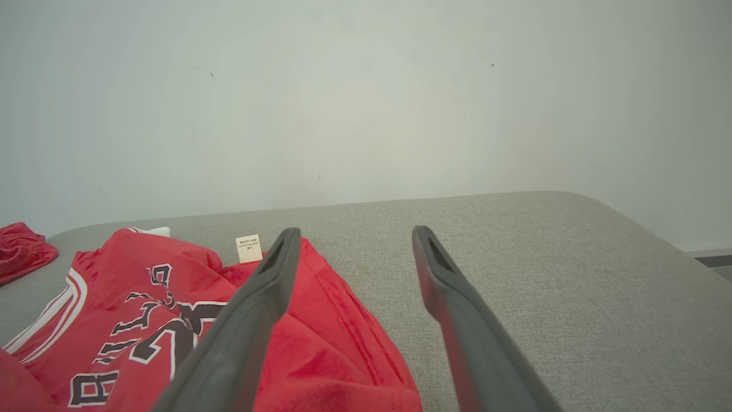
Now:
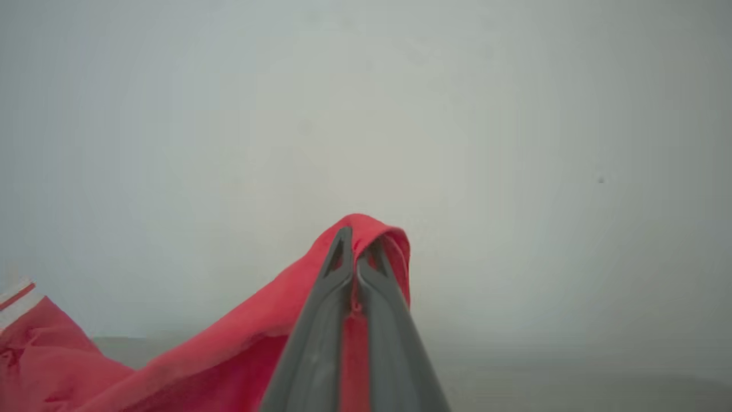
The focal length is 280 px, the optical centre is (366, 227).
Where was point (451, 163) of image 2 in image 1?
[385, 57]
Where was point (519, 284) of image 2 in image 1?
[435, 156]
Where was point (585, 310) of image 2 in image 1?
[480, 173]
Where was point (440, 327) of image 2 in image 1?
[380, 197]
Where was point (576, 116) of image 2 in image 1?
[471, 19]
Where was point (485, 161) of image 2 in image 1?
[409, 54]
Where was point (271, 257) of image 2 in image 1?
[238, 147]
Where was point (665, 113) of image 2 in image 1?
[529, 19]
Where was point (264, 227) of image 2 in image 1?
[230, 118]
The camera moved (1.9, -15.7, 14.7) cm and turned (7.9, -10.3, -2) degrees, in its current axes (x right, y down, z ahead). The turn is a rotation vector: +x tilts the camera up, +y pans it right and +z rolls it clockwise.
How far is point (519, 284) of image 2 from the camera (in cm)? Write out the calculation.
Match in image 1: (435, 156)
Lens distortion: small
Corrected for the turn = (435, 156) rotated by (-7.9, 10.3, 2) degrees = (491, 196)
Disparity in y = 196 − 284 = -88 px
Pixels from centre = 196 − 227 = -31 px
Depth = (focal length × move down − pixels from centre × move ahead) ÷ disparity = (280 × (-15.7) − (-31) × 14.7) ÷ (-88) = (-4396 − (-455.7)) ÷ (-88) = -3940.3 ÷ (-88) = 44.8 cm
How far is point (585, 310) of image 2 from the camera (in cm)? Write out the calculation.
Match in image 1: (480, 173)
Lens distortion: small
Corrected for the turn = (480, 173) rotated by (-7.9, 10.3, 2) degrees = (543, 214)
Disparity in y = 214 − 310 = -96 px
Pixels from centre = 214 − 227 = -13 px
Depth = (focal length × move down − pixels from centre × move ahead) ÷ disparity = (280 × (-15.7) − (-13) × 14.7) ÷ (-96) = (-4396 − (-191.1)) ÷ (-96) = -4204.9 ÷ (-96) = 43.8 cm
